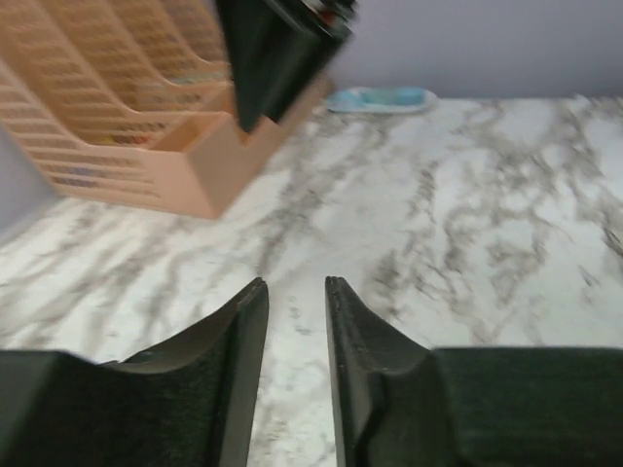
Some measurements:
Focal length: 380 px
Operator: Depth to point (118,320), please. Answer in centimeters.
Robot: 35.0 cm
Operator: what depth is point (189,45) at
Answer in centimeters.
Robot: 61.0 cm
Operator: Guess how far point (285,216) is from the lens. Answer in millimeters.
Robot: 409 mm
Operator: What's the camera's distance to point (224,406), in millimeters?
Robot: 72 mm
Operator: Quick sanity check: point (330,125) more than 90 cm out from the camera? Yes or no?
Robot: no
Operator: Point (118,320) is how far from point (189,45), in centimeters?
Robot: 46.8 cm
